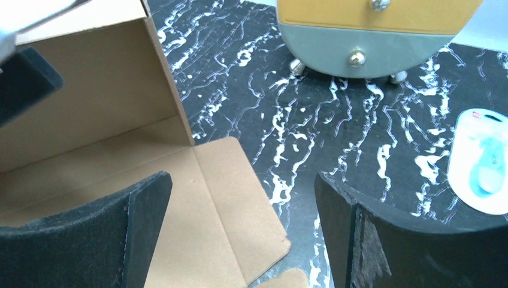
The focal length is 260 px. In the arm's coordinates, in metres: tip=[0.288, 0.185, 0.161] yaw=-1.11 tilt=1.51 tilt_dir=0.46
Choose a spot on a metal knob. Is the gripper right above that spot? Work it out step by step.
Metal knob: pixel (357, 57)
Spot straight below the gripper: (251, 248)
Gap right in the image ~ 0.145 m
Gap up in the image ~ 0.224 m
Image right, in the arm's axes = (cos(yaw), sin(yaw)) = (cos(-1.11), sin(-1.11)) = (0.445, -0.896)
Image up, in the arm's axes = (-sin(yaw), cos(yaw)) = (0.896, 0.445)
Move = gap right * image right + gap up * image up = 0.145 * (0.445, -0.896) + 0.224 * (0.896, 0.445) = (0.265, -0.030) m
Goal = tip + move = (0.288, 0.185) + (0.265, -0.030) = (0.553, 0.155) m
Distance to move = sqrt(0.265**2 + (-0.030)**2) = 0.267 m
Lined up (within 0.02 m)? 0.267 >= 0.02, so no
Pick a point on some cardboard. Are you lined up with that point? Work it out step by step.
Cardboard: pixel (103, 135)
Spot straight below the gripper: (251, 248)
Gap right in the image ~ -0.192 m
Gap up in the image ~ 0.141 m
Image right, in the arm's axes = (cos(yaw), sin(yaw)) = (cos(-1.11), sin(-1.11)) = (0.445, -0.896)
Image up, in the arm's axes = (-sin(yaw), cos(yaw)) = (0.896, 0.445)
Move = gap right * image right + gap up * image up = -0.192 * (0.445, -0.896) + 0.141 * (0.896, 0.445) = (0.041, 0.235) m
Goal = tip + move = (0.288, 0.185) + (0.041, 0.235) = (0.329, 0.420) m
Distance to move = sqrt(0.041**2 + 0.235**2) = 0.239 m
Lined up (within 0.02 m)? 0.239 >= 0.02, so no
